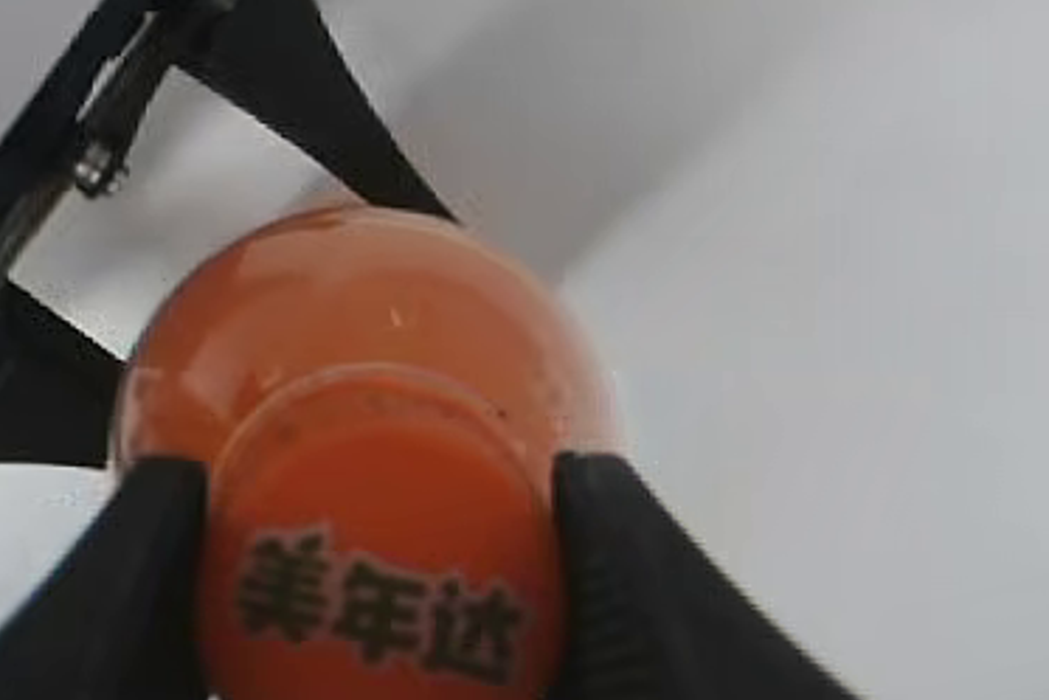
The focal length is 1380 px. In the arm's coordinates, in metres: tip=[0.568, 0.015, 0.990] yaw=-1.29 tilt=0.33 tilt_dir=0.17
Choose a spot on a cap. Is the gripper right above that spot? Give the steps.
Cap: at (378, 611)
Going straight down, the gripper lands at: (383, 564)
Offset right in the picture ≈ -0.001 m
Offset up in the picture ≈ 0.002 m
Picture right, in the arm's axes = (cos(yaw), sin(yaw)) = (cos(-1.29), sin(-1.29)) = (0.277, -0.961)
Picture up, in the arm's axes = (-sin(yaw), cos(yaw)) = (0.961, 0.277)
Move = offset right × picture right + offset up × picture up = -0.001 × (0.277, -0.961) + 0.002 × (0.961, 0.277) = (0.002, 0.002) m
New position = tip + move = (0.568, 0.015) + (0.002, 0.002) = (0.570, 0.017) m
Distance to move = √(0.002² + 0.002²) = 0.003 m
Lined up (within 0.02 m)? 0.003 < 0.02, so yes
